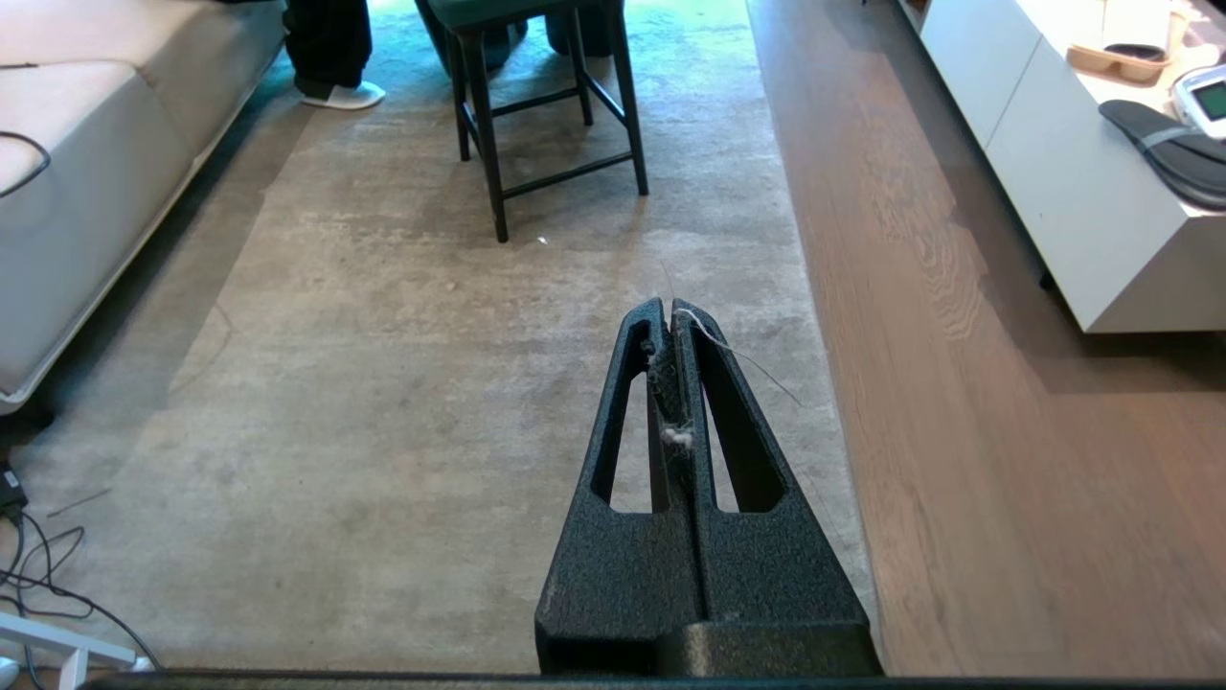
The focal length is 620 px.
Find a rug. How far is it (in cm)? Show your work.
Position in the image: (326, 381)
Edge pixels: (58, 405), (805, 274)
Size in pixels = √((805 − 58)² + (405 − 274)²) = 758 px
True size ≈ 170.4 cm
Distance from the camera = focal length × true size ÷ size in pixels = 620 × 170.4 ÷ 758 = 139.4 cm
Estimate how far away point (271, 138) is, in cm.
187.6
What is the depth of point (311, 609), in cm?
105.5
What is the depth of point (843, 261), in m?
1.491
